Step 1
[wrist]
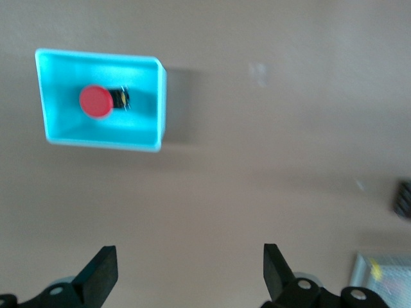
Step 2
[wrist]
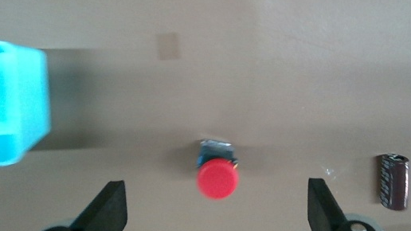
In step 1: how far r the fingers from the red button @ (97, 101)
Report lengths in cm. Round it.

21 centimetres.

